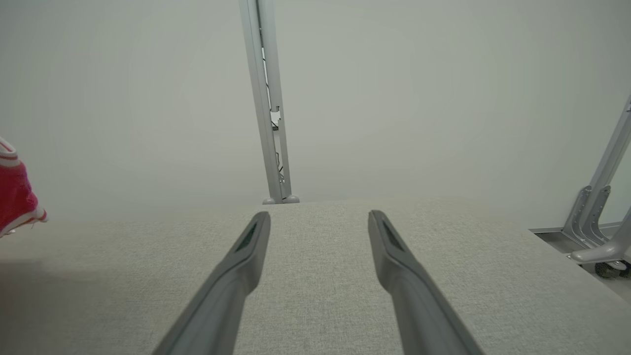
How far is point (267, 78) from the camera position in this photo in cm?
61.5

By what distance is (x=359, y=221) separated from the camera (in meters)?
0.374

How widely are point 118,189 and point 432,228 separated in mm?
847

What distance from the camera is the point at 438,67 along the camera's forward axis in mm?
599

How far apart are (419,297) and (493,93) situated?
0.770 m

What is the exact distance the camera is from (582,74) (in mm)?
595

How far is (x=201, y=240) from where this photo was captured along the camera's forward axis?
339 mm

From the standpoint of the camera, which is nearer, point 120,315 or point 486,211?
point 120,315

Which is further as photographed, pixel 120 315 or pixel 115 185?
pixel 115 185

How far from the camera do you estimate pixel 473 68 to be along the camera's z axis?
1.964 ft

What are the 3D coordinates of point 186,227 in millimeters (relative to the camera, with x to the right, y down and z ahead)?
(-199, 46, 376)

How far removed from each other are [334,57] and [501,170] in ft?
1.931

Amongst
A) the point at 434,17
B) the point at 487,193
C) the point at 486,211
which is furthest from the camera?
the point at 487,193

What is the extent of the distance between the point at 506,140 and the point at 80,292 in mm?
943

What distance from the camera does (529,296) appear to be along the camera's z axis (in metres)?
0.238

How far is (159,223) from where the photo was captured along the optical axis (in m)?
0.396

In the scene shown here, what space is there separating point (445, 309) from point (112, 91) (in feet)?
2.710

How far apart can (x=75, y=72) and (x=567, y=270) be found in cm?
102.4

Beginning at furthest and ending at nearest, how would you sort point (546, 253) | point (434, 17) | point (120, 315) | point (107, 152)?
point (107, 152), point (434, 17), point (546, 253), point (120, 315)

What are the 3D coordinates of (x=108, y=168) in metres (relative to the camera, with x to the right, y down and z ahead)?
(-0.597, -0.082, 0.691)

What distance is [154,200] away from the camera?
2.428 ft

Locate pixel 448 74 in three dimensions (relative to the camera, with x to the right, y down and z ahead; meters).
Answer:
(0.337, -0.310, 0.605)
